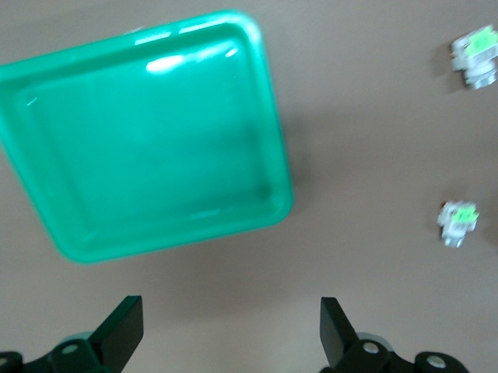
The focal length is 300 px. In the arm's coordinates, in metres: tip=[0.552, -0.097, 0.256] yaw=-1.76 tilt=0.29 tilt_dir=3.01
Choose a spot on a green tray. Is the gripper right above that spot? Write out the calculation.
Green tray: pixel (142, 140)
Going straight down, the gripper lands at: (240, 163)
Gap right in the picture ≈ -0.127 m
Gap up in the picture ≈ 0.035 m
Picture right, in the arm's axes = (cos(yaw), sin(yaw)) = (cos(-1.76), sin(-1.76)) = (-0.188, -0.982)
Picture up, in the arm's axes = (-sin(yaw), cos(yaw)) = (0.982, -0.188)
Move = gap right · picture right + gap up · picture up = -0.127 · (-0.188, -0.982) + 0.035 · (0.982, -0.188) = (0.058, 0.118) m
New position = tip + move = (0.552, -0.097) + (0.058, 0.118) = (0.610, 0.021) m
Length of the move = √(0.058² + 0.118²) = 0.131 m
Lined up (within 0.02 m)? 0.131 ≥ 0.02, so no
